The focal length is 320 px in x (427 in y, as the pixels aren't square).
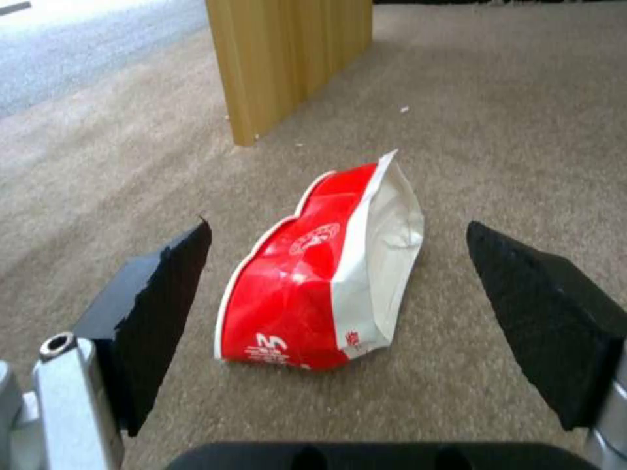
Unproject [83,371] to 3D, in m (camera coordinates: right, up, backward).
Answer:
(-0.050, -0.022, -0.068)

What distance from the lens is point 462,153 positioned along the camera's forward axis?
331mm

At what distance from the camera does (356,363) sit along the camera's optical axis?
0.657 feet

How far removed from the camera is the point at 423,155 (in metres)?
0.337

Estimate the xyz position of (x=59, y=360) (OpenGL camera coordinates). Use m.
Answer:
(-0.056, -0.021, -0.069)

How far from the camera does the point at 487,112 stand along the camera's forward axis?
380 millimetres

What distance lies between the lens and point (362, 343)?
0.183 m

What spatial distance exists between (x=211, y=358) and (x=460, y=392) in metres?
0.154

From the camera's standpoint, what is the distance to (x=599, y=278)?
21.4 centimetres

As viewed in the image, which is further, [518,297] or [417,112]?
[417,112]

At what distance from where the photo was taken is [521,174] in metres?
0.298

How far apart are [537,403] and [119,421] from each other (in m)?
0.197

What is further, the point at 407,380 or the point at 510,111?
the point at 510,111

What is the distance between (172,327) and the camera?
3.82 inches

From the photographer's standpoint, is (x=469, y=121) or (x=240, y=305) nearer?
(x=240, y=305)

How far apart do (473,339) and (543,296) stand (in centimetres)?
12.4

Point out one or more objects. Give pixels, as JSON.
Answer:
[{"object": "squashed red paper cup", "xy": [320, 281]}]

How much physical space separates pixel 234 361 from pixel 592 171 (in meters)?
0.335
